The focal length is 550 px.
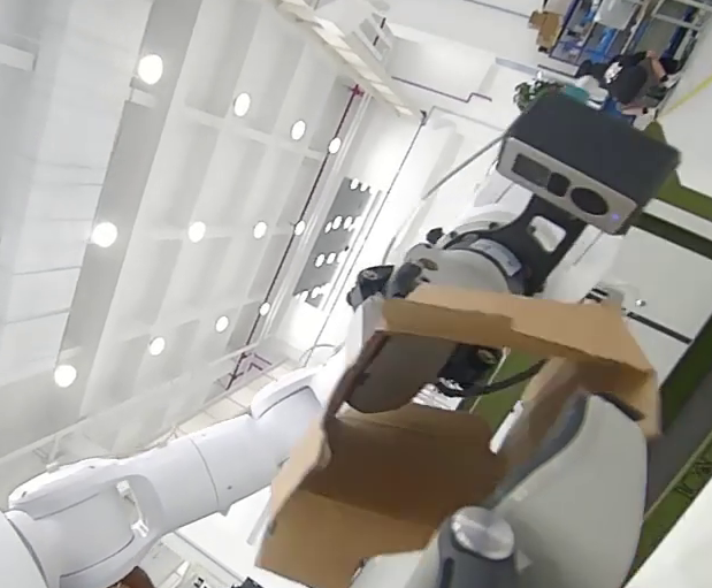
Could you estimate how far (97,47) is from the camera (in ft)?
12.906

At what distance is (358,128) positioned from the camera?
7517mm

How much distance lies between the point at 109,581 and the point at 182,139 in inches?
201.31

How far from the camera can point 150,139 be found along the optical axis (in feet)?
15.550

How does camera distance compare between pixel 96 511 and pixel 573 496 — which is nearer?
pixel 573 496

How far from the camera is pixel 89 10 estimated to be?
378.1cm

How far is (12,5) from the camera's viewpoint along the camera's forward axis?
11.290 ft

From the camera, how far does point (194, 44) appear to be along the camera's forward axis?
4798mm

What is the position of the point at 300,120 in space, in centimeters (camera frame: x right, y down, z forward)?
(-69.9, -202.9, 676.9)

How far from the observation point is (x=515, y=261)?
1.186 ft

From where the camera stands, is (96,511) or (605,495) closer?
(605,495)

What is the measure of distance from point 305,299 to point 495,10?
380.6cm

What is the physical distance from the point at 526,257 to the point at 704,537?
362mm

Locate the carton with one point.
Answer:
(402, 472)

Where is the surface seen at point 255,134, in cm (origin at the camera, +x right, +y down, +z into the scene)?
(-109.3, -169.9, 599.6)

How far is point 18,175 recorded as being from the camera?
380.5 centimetres

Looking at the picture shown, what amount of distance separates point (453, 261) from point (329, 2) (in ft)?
18.419
